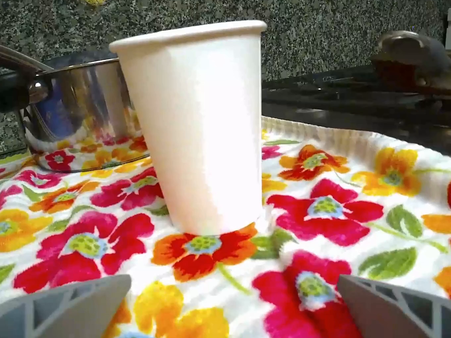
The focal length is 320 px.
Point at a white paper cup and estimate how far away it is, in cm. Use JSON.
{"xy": [193, 78], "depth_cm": 13.9}
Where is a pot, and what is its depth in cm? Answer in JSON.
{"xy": [75, 112], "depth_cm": 29.8}
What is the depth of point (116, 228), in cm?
20.0
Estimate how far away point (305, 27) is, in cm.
72.7
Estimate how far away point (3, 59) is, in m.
0.237
